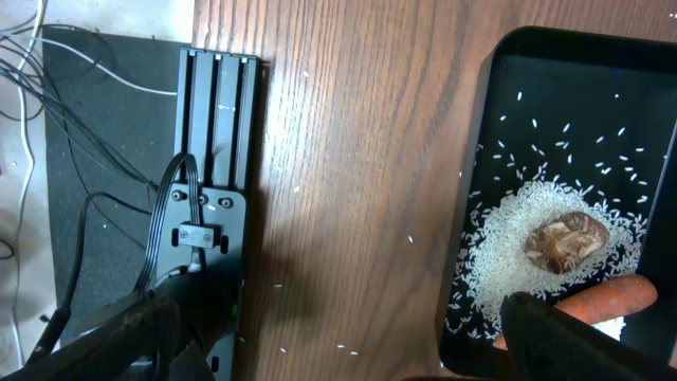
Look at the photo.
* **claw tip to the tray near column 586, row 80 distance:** 28.8cm.
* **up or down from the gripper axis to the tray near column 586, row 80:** Up.
